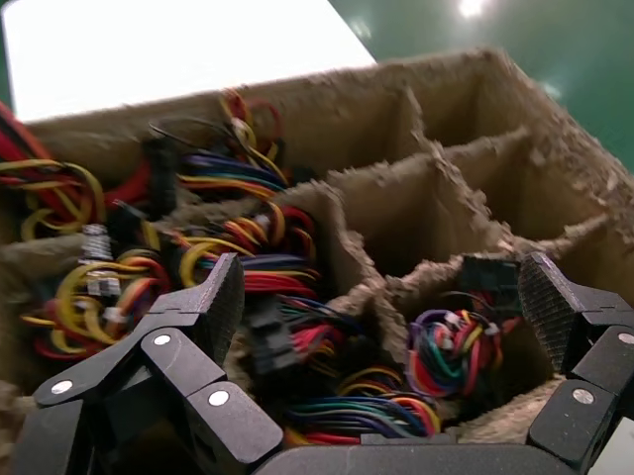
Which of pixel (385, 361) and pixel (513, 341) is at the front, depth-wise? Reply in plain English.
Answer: I'd say pixel (385, 361).
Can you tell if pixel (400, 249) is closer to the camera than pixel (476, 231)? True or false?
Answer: False
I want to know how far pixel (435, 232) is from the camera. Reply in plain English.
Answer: Estimated at 32.7 cm.
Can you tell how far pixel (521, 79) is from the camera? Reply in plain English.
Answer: It's roughly 33.5 cm from the lens.
